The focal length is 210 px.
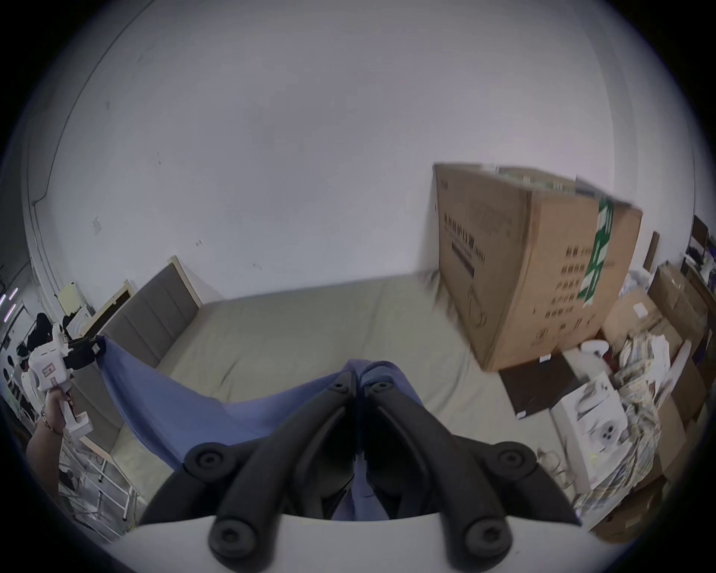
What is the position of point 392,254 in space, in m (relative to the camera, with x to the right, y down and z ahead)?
(0.166, -0.154, 0.983)

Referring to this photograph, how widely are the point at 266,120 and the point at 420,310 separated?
3.299 ft

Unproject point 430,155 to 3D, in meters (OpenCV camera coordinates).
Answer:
(0.296, -0.535, 0.723)

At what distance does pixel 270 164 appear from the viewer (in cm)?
76.0

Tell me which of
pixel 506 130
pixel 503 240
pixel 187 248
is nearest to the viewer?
pixel 503 240

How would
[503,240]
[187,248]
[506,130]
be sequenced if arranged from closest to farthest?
[503,240] → [506,130] → [187,248]

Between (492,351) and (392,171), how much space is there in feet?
2.429

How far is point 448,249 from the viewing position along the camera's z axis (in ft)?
2.670

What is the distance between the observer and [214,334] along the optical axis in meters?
0.890

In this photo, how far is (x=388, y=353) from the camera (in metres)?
0.651

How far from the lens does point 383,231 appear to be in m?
0.921

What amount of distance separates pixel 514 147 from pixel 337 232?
0.932 m

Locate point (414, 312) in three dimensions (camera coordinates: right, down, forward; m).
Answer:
(0.216, 0.097, 0.789)

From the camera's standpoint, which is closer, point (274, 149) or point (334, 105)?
point (334, 105)

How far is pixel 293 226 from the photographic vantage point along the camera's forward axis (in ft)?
3.016

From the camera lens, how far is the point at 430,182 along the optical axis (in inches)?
31.07

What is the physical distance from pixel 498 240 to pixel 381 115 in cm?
64.7

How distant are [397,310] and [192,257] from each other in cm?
120.6

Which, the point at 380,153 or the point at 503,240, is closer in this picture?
the point at 503,240

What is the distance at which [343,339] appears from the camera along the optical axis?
73.9 centimetres

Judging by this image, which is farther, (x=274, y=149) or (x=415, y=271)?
(x=415, y=271)

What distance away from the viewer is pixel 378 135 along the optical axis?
69.3cm

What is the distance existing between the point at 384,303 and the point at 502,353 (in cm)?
49.4
